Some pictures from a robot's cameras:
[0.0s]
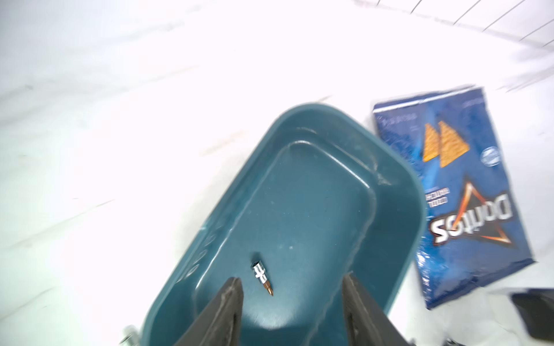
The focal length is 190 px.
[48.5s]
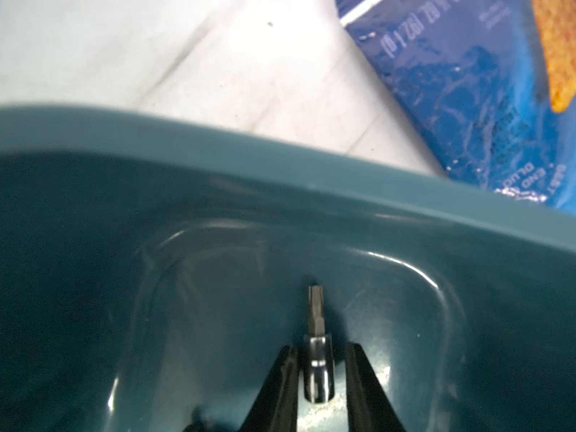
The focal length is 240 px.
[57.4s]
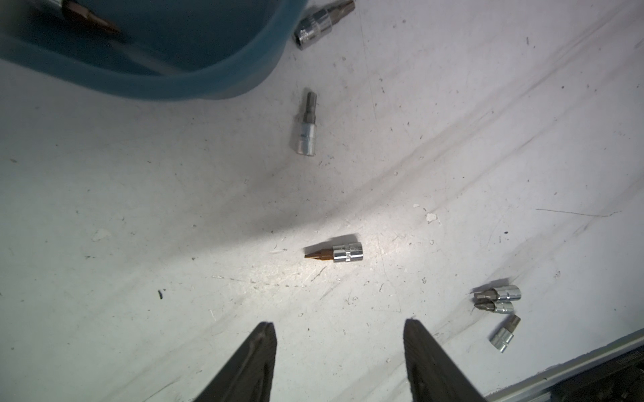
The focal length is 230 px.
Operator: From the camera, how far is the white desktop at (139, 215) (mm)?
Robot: 125
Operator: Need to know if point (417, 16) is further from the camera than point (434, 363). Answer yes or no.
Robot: Yes
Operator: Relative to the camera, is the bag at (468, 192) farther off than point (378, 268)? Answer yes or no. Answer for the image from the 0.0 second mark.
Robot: Yes
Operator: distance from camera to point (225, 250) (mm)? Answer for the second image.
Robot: 93
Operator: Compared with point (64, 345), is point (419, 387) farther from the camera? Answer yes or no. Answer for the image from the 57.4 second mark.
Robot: No
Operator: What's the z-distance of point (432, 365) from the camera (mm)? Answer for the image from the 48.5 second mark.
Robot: 96
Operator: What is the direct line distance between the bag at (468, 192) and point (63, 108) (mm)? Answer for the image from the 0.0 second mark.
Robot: 453
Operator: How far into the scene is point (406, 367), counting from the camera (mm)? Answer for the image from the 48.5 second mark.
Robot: 96
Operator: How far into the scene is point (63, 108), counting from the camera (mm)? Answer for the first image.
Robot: 190
